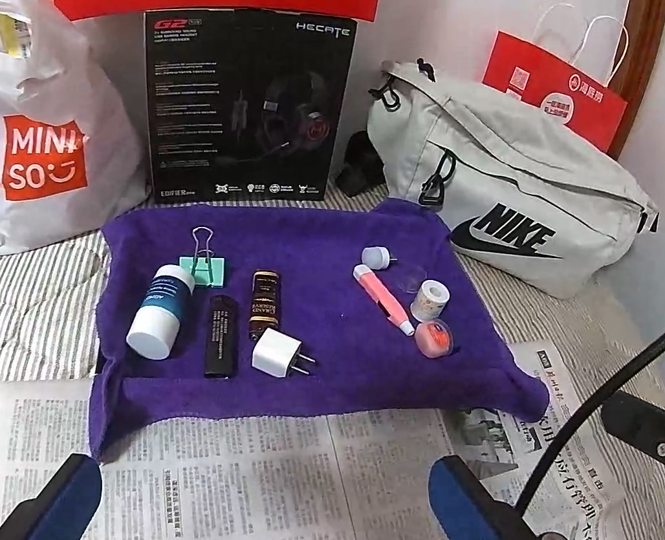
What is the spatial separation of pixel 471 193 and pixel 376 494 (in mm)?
321

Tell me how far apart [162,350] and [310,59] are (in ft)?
1.042

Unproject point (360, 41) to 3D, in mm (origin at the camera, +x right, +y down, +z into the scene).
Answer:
(48, -303, 461)

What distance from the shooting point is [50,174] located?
0.288 m

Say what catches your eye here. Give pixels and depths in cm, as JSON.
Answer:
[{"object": "white plastic bag", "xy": [33, 154], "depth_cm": 27.2}, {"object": "black headset box", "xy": [245, 103], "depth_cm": 38.8}, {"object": "grey waist bag", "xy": [518, 199], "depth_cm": 41.4}]

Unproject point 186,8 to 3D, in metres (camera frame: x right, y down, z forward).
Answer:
(-0.120, -0.257, 0.299)

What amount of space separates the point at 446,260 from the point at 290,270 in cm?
16.6

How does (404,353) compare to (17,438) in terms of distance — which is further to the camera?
(404,353)

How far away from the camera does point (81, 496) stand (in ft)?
0.241

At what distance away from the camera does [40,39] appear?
0.656 feet

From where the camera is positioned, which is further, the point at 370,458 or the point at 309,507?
the point at 370,458

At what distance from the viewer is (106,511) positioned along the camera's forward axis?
0.620 feet

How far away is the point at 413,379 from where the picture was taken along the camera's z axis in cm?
27.8

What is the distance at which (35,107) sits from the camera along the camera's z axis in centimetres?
23.0

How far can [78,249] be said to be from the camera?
36.3 cm

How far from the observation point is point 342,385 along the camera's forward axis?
26.4 cm

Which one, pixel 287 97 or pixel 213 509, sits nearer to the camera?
pixel 213 509

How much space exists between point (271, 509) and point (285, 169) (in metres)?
0.362
